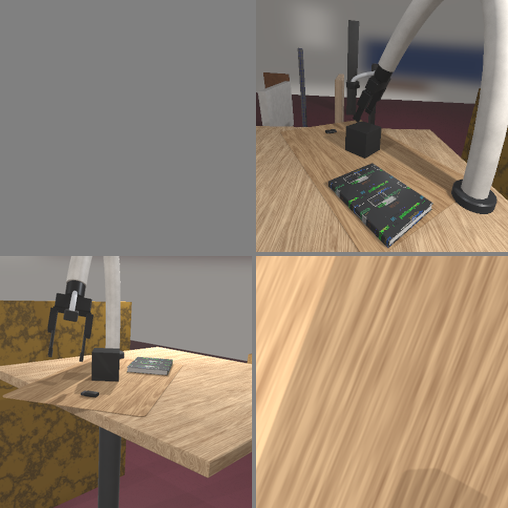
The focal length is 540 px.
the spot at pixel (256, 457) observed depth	163 mm
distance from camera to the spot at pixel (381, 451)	172 mm
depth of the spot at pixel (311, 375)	167 mm
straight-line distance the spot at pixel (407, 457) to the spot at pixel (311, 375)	41 mm
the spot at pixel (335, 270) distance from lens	170 mm
